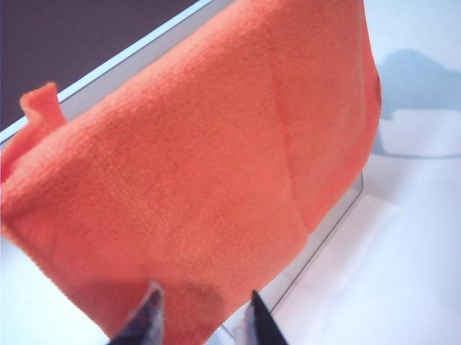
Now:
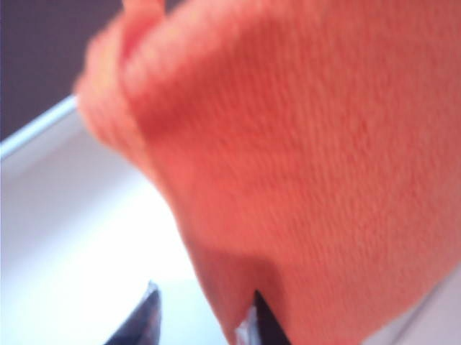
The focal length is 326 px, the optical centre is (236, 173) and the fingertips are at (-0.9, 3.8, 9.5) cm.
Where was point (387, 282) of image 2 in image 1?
[224, 279]
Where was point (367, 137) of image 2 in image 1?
[168, 198]
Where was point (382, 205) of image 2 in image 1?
[195, 233]
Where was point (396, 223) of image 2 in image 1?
[211, 242]
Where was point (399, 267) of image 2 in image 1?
[228, 268]
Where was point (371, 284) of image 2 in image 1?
[210, 281]
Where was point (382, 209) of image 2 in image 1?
[195, 236]
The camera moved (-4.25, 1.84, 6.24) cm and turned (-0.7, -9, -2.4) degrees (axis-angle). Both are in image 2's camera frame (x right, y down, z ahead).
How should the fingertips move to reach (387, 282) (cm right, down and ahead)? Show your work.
Match in image 1: (224, 279)
Lens distortion: small
Without the rotation = (224, 279) rotated by (0.7, 9, 2.4) degrees = (271, 276)
Parallax in x = 271 - 387 = -116 px
Pixels from centre = 271 - 236 = 35 px
Depth = (focal length · move right - pixels from centre · move ahead) / parallax = (326 · (-4.25) - 35 · 6.24) / (-116) = (-1385.5 - 218.4) / (-116) = -1603.9 / (-116) = 13.8 cm
Right of the camera = (x - centre x) · depth / focal length = (387 - 236) · 13.8 / 326 = 6.4 cm
Down from the camera = (y - centre y) · depth / focal length = (282 - 173) · 13.8 / 326 = 4.6 cm
From the fingertips = (right, down, depth) - fingertips = (6.4, 4.6, 13.8) - (-0.9, 3.8, 9.5) = (7.3, 0.8, 4.3) cm
If I closed now, would that point be between the fingertips? no
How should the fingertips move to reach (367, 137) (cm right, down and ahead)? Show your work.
Match in image 1: (168, 198)
Lens distortion: small
Without the rotation = (168, 198) rotated by (0.7, 9, 2.4) degrees = (219, 192)
Parallax in x = 219 - 367 = -148 px
Pixels from centre = 219 - 236 = -17 px
Depth = (focal length · move right - pixels from centre · move ahead) / parallax = (326 · (-4.25) - (-17) · 6.24) / (-148) = (-1385.5 - (-106.08)) / (-148) = -1279.42 / (-148) = 8.6 cm
Right of the camera = (x - centre x) · depth / focal length = (367 - 236) · 8.6 / 326 = 3.5 cm
Down from the camera = (y - centre y) · depth / focal length = (137 - 173) · 8.6 / 326 = -0.9 cm
From the fingertips = (right, down, depth) - fingertips = (3.5, -0.9, 8.6) - (-0.9, 3.8, 9.5) = (4.4, -4.7, -0.9) cm
If I closed now, would that point be between the fingertips? no
